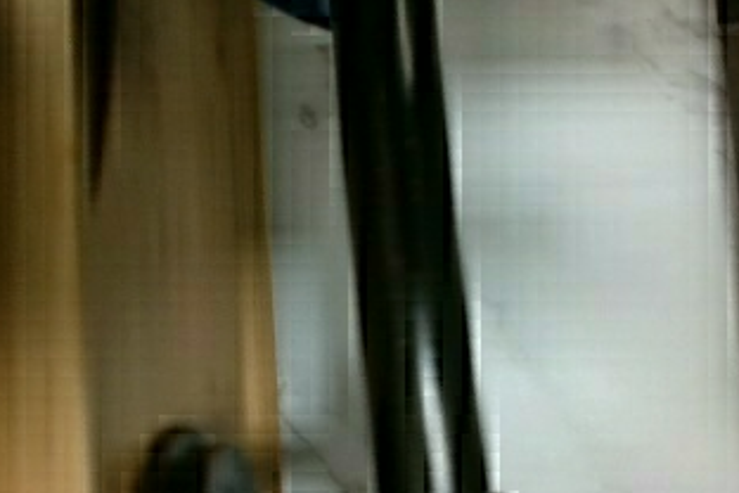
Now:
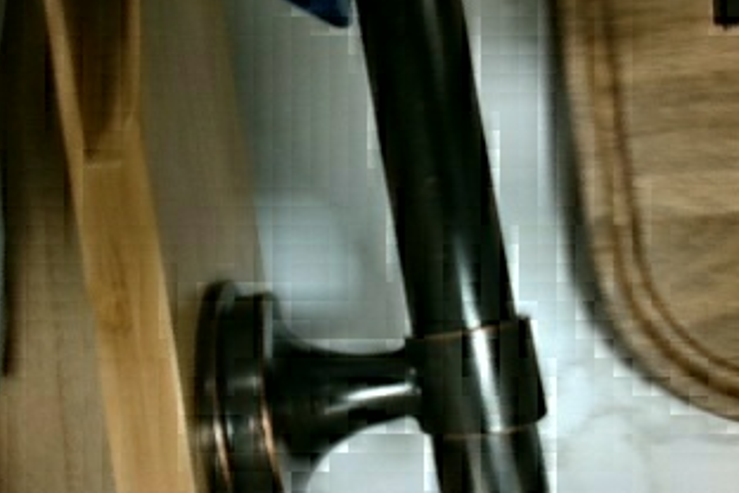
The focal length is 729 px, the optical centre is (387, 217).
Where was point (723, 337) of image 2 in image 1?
out of view
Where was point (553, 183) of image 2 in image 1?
[737, 304]
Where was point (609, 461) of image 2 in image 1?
out of view
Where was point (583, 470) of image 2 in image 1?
out of view
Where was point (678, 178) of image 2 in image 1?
out of view
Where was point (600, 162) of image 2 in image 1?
out of view
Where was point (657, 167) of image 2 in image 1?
out of view
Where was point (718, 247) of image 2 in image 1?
out of view
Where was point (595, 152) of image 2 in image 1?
out of view
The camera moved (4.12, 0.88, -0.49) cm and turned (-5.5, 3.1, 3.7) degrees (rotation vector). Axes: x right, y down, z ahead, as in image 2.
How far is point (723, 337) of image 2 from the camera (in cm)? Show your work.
In image 1: out of view, so can't triangulate
Depth by eye ≈ 21.4 cm
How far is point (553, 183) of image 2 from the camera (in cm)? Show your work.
In image 1: (737, 304)
Lens distortion: small
With the camera's turn undone = (737, 304) rotated by (5.5, -3.1, -3.7) degrees = (690, 212)
Shift in x = 690 − 553 = 137 px
Pixels from centre = 690 − 387 = 303 px
Depth = (focal length × move right − pixels from centre × move ahead) ÷ shift = (729 × 4.12 − 303 × (-0.49)) ÷ 137 = (3003.48 − (-148.47)) ÷ 137 = 3151.95 ÷ 137 = 23.0 cm
